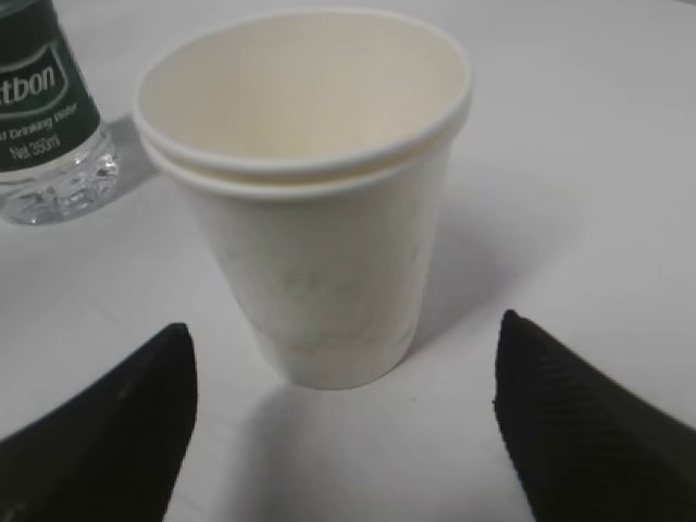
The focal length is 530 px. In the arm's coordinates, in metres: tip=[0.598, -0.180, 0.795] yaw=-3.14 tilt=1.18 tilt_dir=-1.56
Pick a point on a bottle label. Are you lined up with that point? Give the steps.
Bottle label: pixel (49, 114)
Where the gripper would land, going straight down: (346, 414)
Offset right in the image ≈ -0.095 m
Offset up in the image ≈ 0.087 m
Image right, in the arm's axes = (cos(yaw), sin(yaw)) = (cos(-3.14), sin(-3.14)) = (-1.000, -0.002)
Image up, in the arm's axes = (-sin(yaw), cos(yaw)) = (0.002, -1.000)
Move = offset right × image right + offset up × image up = -0.095 × (-1.000, -0.002) + 0.087 × (0.002, -1.000) = (0.095, -0.087) m
Goal = tip + move = (0.598, -0.180) + (0.095, -0.087) = (0.693, -0.267) m
Distance to move = √(0.095² + (-0.087)²) = 0.129 m
Lined up (within 0.02 m)? 0.129 ≥ 0.02, so no
